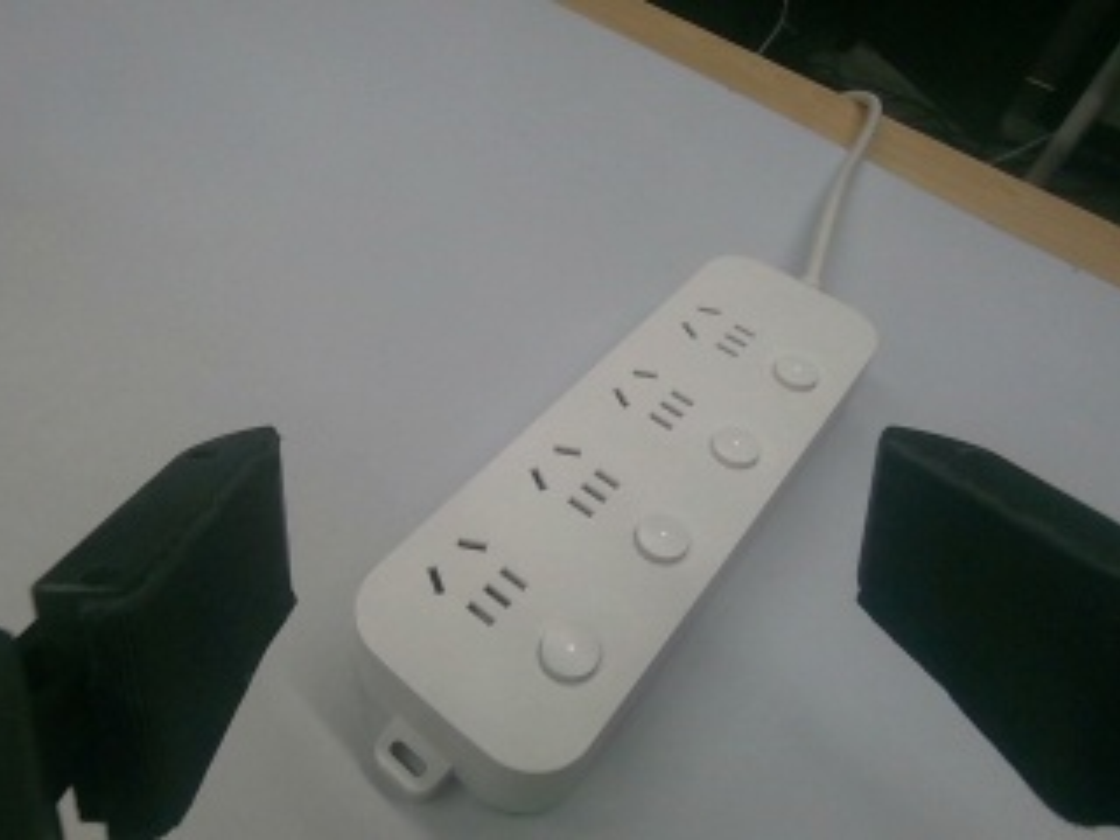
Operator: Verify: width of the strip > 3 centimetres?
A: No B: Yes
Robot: B: Yes
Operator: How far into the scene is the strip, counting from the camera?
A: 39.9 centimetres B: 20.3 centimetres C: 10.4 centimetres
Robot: B: 20.3 centimetres
